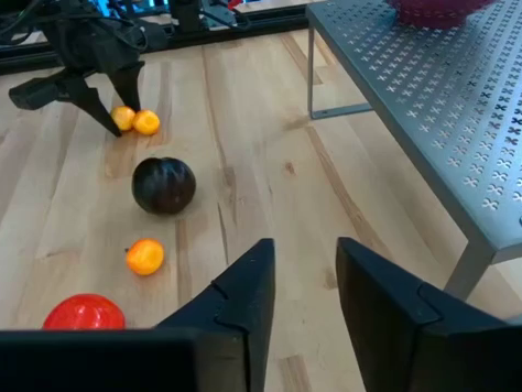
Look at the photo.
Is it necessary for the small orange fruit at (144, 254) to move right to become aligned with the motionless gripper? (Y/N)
Y
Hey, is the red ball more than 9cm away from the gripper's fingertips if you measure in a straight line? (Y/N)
Y
